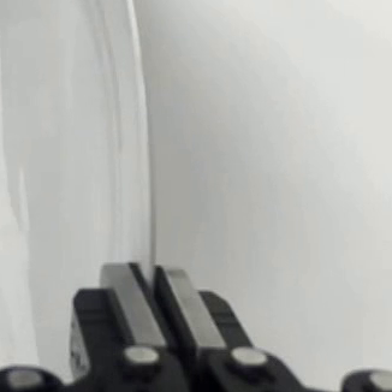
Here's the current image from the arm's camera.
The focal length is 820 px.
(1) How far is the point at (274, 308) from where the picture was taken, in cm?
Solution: about 26.7 cm
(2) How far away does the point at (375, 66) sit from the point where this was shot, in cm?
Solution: about 24.4 cm
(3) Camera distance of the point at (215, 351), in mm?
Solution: about 136 mm
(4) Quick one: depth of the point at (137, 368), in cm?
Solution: about 12.1 cm
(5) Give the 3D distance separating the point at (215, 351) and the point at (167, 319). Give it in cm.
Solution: about 1.9 cm
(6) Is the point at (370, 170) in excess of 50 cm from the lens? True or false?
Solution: false
